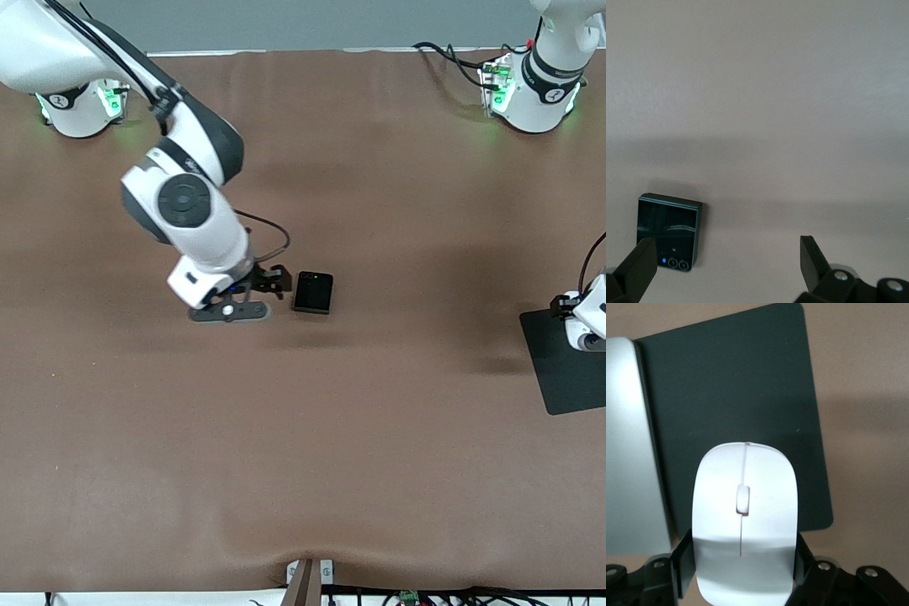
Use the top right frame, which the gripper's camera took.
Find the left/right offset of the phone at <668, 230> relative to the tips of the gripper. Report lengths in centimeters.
left: 7.2 cm
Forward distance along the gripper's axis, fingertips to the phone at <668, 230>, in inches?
4.0 in
